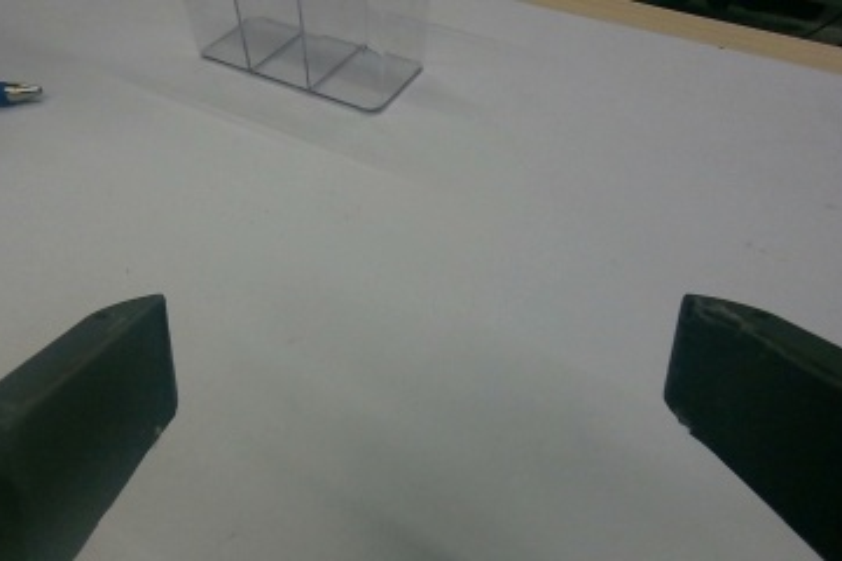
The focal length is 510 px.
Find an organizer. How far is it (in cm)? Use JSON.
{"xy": [335, 47], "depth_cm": 24.8}
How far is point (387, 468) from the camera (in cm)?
15.5
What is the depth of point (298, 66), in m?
0.270
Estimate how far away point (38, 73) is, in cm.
29.6
